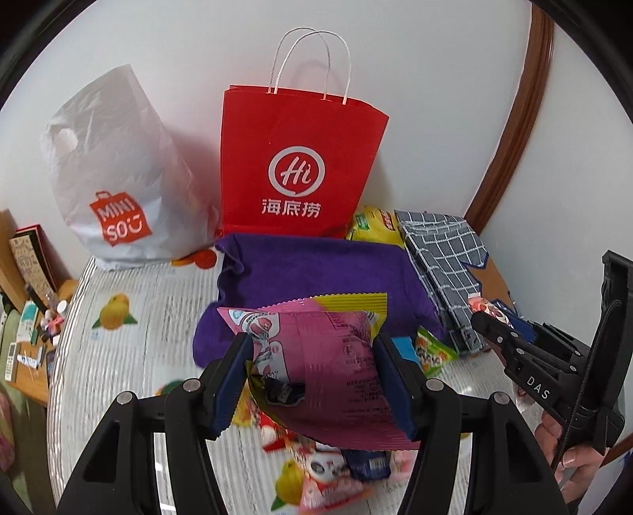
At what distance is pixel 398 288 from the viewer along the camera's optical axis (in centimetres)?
42.1

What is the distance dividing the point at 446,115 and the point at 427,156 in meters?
0.117

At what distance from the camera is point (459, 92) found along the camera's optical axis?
35.8 centimetres

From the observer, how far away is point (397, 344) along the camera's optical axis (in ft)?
0.924

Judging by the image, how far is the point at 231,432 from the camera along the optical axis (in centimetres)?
22.4

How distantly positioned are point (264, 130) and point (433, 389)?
0.330m

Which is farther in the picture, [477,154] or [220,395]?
[477,154]

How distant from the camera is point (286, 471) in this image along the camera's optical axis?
204 mm

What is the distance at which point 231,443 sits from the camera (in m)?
0.214

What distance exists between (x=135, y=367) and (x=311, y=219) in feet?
1.172

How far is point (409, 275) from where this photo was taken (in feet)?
1.385

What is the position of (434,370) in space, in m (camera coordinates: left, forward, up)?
(-0.165, 0.280, -0.128)

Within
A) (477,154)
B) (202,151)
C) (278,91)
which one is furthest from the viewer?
(477,154)

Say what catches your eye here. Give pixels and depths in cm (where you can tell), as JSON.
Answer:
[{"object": "cluttered shelf", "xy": [28, 317]}, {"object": "folded purple cloth", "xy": [316, 269], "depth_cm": 42.0}, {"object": "white plastic shopping bag", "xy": [115, 178], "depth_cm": 21.0}, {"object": "red paper bag", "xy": [297, 158], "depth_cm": 32.1}]

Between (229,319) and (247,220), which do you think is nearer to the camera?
(229,319)

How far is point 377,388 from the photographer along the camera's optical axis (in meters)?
0.096

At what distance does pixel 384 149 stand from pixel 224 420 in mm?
536

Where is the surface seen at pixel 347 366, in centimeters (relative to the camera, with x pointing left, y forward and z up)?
(-1.4, 9.6, -3.8)
